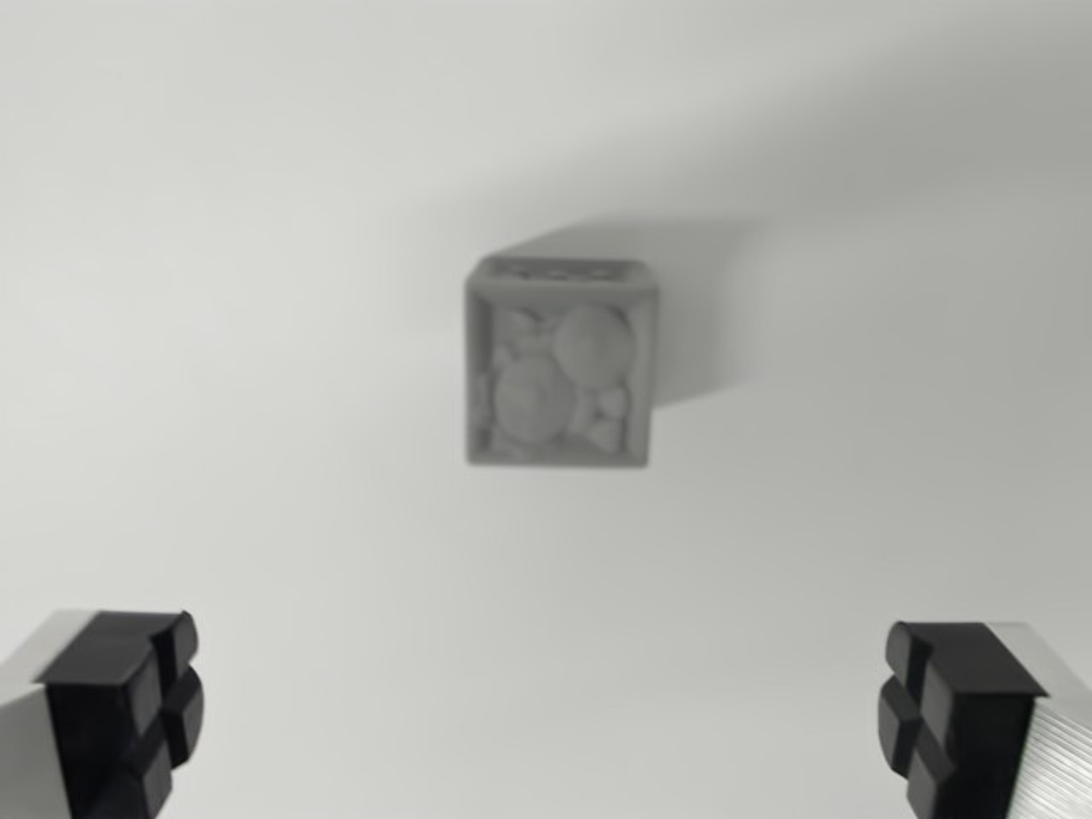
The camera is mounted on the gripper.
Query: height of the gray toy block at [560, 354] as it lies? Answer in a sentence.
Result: As it sits, the gray toy block at [560, 354] is 5.2cm tall.
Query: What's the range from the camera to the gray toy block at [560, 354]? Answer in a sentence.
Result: The gray toy block at [560, 354] sits 24.3cm from the camera.
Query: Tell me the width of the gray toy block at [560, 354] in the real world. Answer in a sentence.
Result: The real width of the gray toy block at [560, 354] is roughly 5.2cm.
